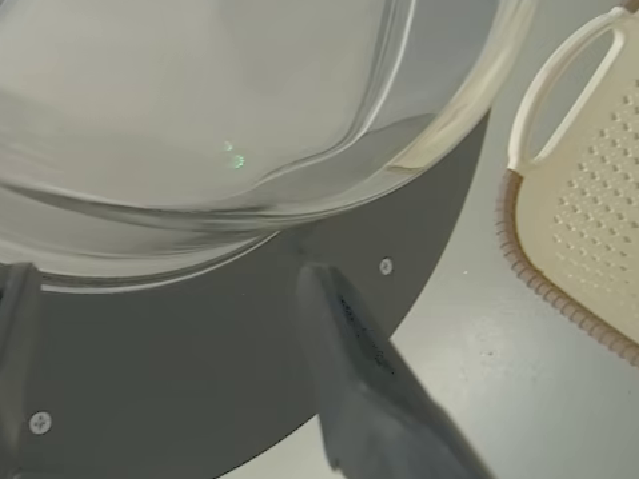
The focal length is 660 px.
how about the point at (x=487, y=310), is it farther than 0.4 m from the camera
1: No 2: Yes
2
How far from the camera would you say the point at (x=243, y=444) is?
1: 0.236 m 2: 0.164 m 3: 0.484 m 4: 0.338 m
1
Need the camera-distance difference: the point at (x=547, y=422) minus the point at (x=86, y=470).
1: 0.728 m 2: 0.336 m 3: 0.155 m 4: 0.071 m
2
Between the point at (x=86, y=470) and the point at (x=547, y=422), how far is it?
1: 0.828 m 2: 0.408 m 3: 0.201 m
2
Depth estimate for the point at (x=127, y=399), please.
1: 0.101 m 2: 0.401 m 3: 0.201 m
3
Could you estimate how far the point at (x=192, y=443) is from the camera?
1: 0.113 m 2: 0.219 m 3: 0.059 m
2
